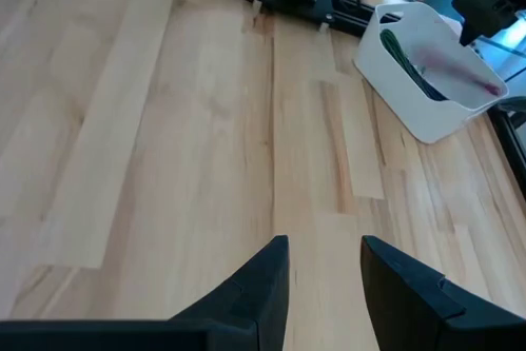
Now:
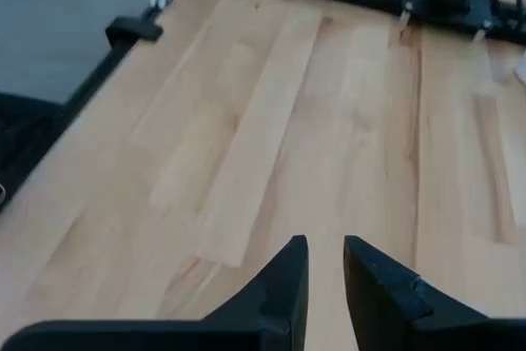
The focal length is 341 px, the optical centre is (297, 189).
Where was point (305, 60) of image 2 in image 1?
[156, 45]
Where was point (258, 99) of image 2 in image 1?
[106, 88]
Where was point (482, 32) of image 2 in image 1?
[326, 23]
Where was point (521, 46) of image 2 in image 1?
[357, 38]
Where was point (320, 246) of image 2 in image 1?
[185, 235]
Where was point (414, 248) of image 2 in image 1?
[272, 228]
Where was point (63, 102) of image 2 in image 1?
out of view
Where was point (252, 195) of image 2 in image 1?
[108, 192]
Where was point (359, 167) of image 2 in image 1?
[219, 155]
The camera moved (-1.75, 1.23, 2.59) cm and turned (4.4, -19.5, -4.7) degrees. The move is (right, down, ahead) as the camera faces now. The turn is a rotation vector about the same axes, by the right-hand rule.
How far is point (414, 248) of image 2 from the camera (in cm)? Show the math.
Match in image 1: (272, 228)
Lens distortion: small
Corrected for the turn = (272, 228) rotated by (-4.4, 19.5, 4.7) degrees = (386, 259)
Shift in x = 386 - 414 = -28 px
Pixels from centre = 386 - 297 = 89 px
Depth = (focal length · move right - pixels from centre · move ahead) / shift = (341 · (-1.75) - 89 · 2.59) / (-28) = (-596.75 - 230.51) / (-28) = -827.26 / (-28) = 29.5 cm
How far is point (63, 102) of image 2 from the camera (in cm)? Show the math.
Match in image 1: out of view, so can't triangulate
Depth ≈ 33.0 cm
